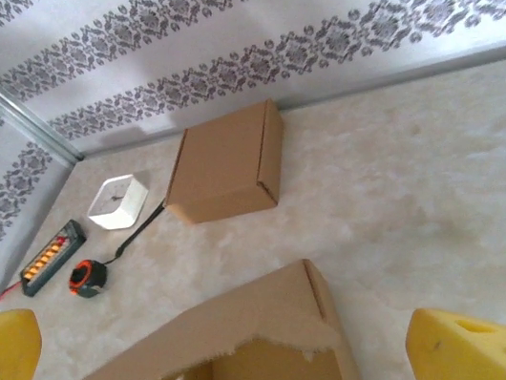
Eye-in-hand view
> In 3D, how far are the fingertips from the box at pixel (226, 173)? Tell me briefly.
Something like 402mm.
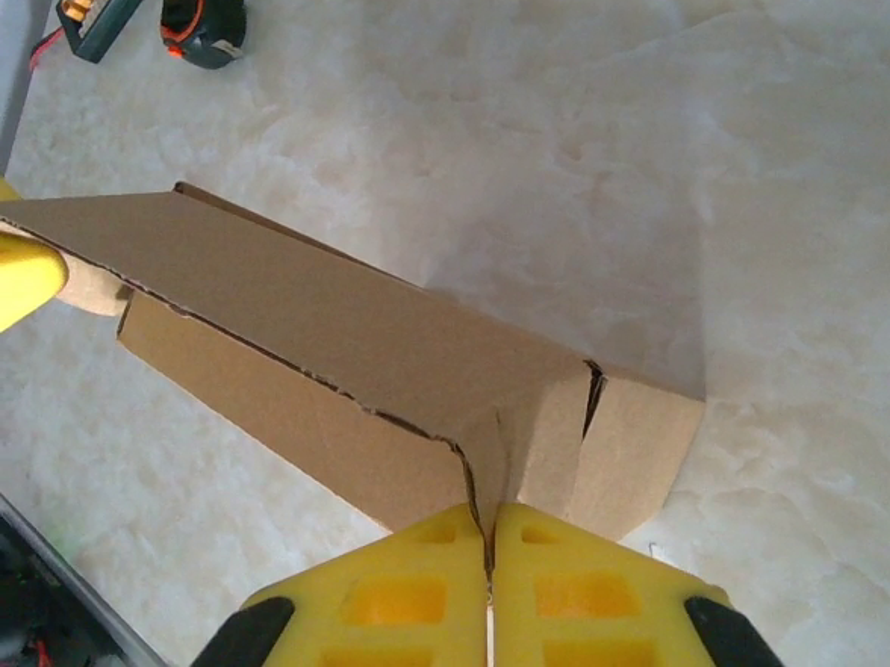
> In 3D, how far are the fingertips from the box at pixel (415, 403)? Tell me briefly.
Something like 26mm.
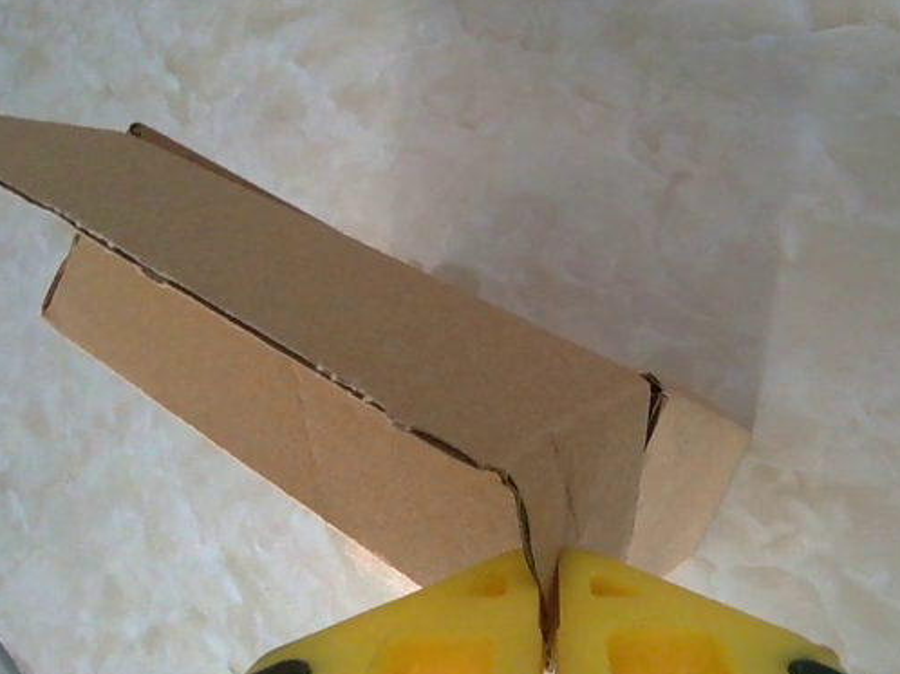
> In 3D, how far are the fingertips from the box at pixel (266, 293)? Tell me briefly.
Something like 61mm.
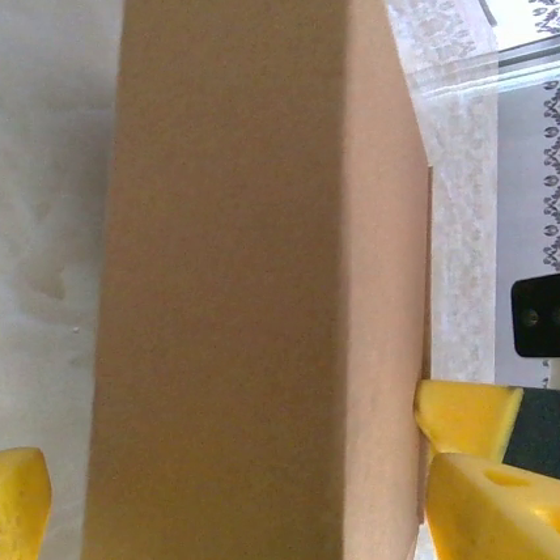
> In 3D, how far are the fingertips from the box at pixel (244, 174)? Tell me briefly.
Something like 55mm.
